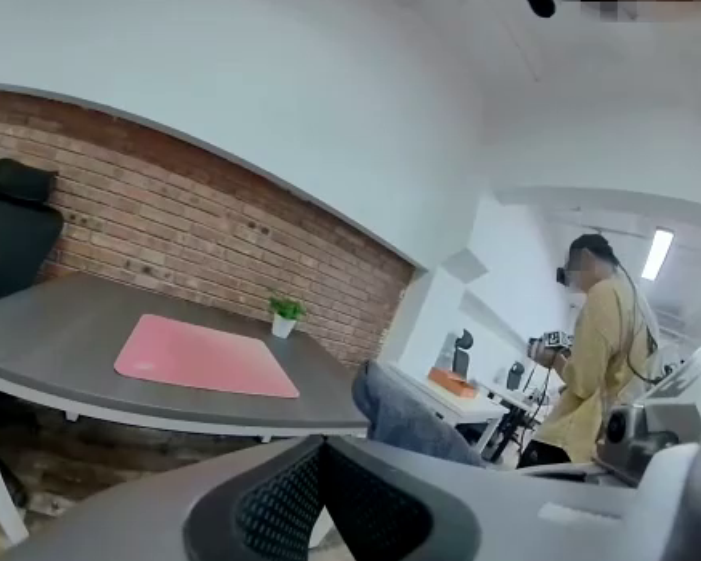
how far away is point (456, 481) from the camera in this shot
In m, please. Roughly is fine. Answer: 0.06 m.
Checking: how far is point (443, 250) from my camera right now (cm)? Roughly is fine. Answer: 163 cm.
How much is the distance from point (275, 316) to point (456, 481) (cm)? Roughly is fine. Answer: 109 cm.
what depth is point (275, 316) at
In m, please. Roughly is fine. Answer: 1.08 m.
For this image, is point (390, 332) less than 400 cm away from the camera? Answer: Yes.
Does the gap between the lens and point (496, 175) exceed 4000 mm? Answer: No.
